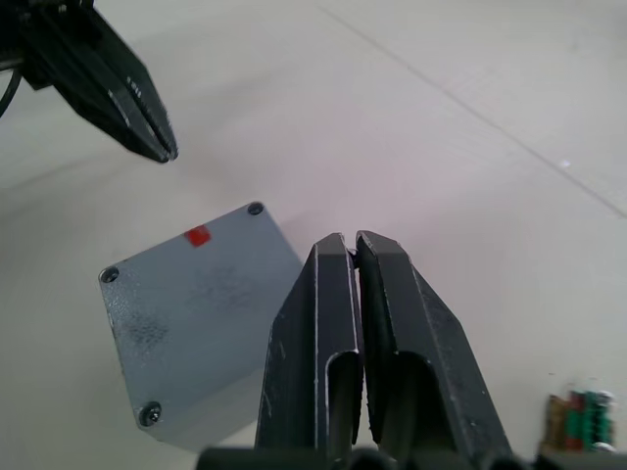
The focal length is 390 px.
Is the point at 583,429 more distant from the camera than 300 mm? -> No
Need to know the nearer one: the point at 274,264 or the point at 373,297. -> Should be the point at 373,297.
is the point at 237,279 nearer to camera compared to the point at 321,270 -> No
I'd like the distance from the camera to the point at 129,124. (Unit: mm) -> Maybe 145 mm.
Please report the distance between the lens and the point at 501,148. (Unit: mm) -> Somewhere near 310 mm.
